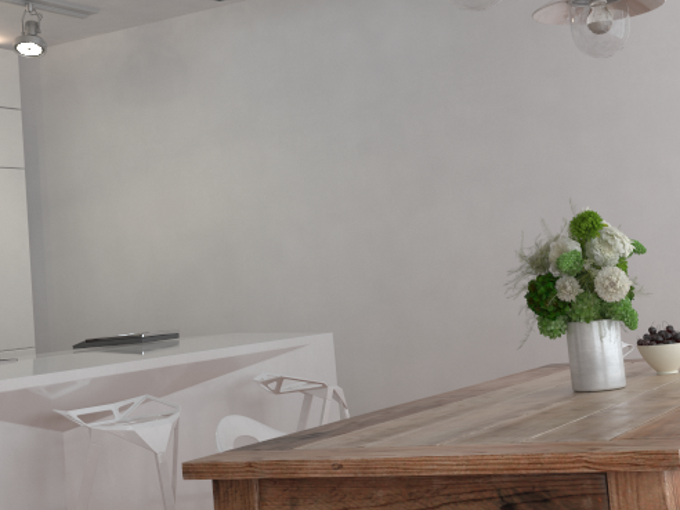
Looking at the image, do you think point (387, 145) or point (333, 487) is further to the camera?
point (387, 145)

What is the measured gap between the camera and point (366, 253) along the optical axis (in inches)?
223

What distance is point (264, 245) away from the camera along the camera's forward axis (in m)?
5.97

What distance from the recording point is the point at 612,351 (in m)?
2.94

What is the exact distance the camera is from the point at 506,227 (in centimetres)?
531

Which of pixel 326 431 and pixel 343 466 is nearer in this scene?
pixel 343 466

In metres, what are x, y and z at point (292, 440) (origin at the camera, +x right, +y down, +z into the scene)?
(-0.10, 0.38, 2.58)

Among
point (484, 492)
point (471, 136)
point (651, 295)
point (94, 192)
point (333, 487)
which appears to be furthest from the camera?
point (94, 192)

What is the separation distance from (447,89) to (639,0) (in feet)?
6.84

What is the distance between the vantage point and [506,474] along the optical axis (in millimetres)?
2099

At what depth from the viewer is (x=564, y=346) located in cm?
518

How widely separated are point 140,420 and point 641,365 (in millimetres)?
1529

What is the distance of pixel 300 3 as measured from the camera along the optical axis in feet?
19.2

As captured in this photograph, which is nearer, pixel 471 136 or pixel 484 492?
pixel 484 492

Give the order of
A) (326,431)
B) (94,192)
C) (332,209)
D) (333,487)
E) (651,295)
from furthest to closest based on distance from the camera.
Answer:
(94,192), (332,209), (651,295), (326,431), (333,487)

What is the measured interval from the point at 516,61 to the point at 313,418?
5.73 ft

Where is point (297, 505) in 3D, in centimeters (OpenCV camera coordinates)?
(-8, 46, 232)

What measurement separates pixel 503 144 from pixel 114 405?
7.08 feet

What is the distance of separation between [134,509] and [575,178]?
2239 mm

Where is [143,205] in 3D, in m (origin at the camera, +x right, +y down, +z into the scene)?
(-1.01, -0.26, 6.35)

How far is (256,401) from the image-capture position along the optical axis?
474 centimetres

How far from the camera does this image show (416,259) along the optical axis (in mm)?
5540

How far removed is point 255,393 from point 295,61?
1.83 metres
